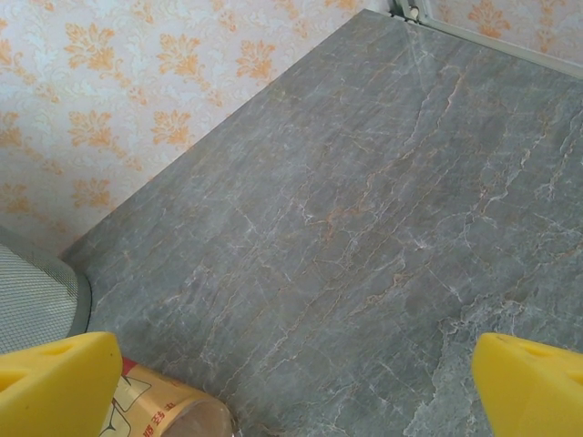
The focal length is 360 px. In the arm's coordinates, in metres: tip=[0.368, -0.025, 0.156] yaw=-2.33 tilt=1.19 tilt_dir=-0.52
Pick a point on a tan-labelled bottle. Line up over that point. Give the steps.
Tan-labelled bottle: at (173, 414)
Going straight down, the gripper lands at: (428, 423)
Offset right in the image: about -0.125 m
Offset up in the image: about 0.005 m
Image right, in the arm's axes = (cos(yaw), sin(yaw)) = (cos(-2.33), sin(-2.33)) = (-0.688, -0.725)
Image up, in the arm's axes = (-sin(yaw), cos(yaw)) = (0.725, -0.688)
Move = offset right * image right + offset up * image up = -0.125 * (-0.688, -0.725) + 0.005 * (0.725, -0.688) = (0.090, 0.087) m
New position = tip + move = (0.368, -0.025) + (0.090, 0.087) = (0.458, 0.062) m
Distance to move = sqrt(0.090^2 + 0.087^2) = 0.125 m
Lined up before the move (within 0.02 m)? 0.125 >= 0.02, so no
